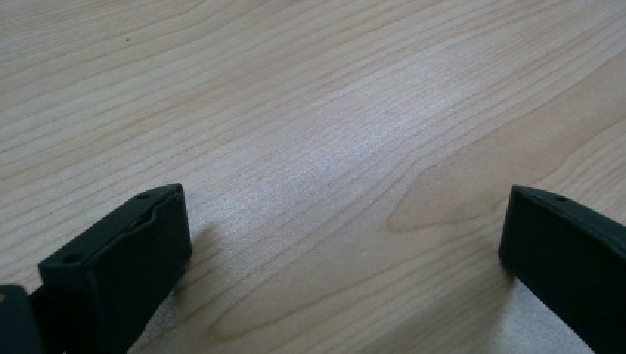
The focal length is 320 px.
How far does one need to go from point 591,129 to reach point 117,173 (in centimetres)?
16.9

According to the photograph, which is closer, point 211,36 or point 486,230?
point 486,230

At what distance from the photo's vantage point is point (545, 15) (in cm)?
14.3

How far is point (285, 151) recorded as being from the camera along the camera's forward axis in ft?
0.366

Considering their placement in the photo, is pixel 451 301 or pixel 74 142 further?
pixel 74 142

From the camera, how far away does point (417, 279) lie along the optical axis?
3.66 inches

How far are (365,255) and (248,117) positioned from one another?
0.064 metres

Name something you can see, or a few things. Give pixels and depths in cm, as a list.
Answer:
- table (310, 111): 11.9 cm

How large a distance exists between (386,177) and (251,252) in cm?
5.0

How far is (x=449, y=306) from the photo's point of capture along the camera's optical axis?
3.53 inches

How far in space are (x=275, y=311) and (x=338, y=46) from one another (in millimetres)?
105

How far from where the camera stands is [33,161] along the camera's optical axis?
0.359ft

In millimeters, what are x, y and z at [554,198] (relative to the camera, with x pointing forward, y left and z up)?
(73, -56, -5)

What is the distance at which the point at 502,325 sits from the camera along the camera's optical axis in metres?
0.088

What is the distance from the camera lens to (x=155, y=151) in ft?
0.365

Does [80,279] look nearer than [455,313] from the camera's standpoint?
Yes

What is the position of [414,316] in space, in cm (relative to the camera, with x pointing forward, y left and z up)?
(8.9, -2.8, -3.9)

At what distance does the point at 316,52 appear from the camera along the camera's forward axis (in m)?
0.132
